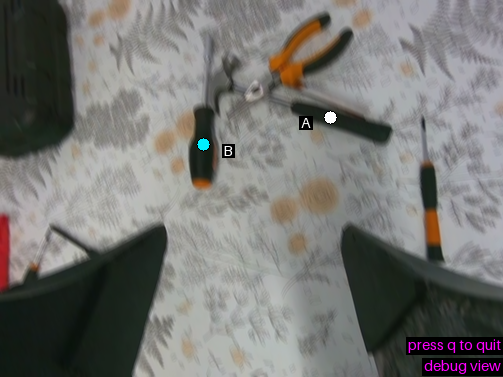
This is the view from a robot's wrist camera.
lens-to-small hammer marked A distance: 32.3 cm.
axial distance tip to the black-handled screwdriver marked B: 17.8 cm.
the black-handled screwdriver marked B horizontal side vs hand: Left.
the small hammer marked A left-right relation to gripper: Right.
